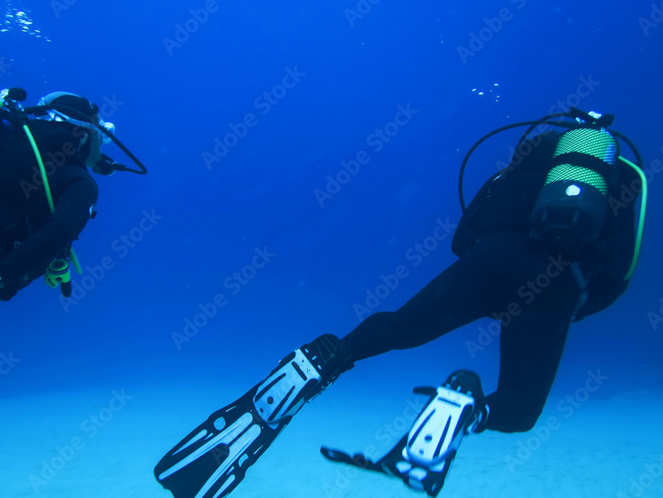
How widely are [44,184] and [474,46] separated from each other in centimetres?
4187

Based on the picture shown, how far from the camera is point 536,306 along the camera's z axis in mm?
2716

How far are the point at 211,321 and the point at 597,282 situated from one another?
142ft

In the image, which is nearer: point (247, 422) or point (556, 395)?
point (247, 422)

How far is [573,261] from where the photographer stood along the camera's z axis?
2.67 m

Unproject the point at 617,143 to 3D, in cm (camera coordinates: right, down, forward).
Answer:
(182, -67, 287)

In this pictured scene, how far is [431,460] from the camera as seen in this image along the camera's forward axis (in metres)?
2.15

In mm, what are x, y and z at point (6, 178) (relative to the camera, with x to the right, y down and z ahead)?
(-2132, -460, 2676)

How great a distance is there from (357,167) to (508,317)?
50.6 metres

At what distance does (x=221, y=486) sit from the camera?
2511 mm

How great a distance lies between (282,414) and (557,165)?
231cm

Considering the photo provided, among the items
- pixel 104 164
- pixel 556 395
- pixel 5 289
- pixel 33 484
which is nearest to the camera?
pixel 5 289

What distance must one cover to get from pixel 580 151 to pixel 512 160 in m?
0.61

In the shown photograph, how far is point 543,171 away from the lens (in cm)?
305

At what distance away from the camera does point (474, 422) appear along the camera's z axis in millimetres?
2505

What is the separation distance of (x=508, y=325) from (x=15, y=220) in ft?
10.9

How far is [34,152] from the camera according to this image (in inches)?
108

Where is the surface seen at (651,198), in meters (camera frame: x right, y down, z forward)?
(24.35, -3.88, 34.43)

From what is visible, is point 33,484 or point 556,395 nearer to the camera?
point 33,484

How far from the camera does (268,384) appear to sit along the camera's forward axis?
2729 mm

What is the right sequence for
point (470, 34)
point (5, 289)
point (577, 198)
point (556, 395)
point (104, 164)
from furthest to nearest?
point (470, 34) > point (556, 395) > point (104, 164) > point (5, 289) > point (577, 198)

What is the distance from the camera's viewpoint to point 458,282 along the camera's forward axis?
2.79 metres

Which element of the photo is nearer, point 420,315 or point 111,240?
point 420,315
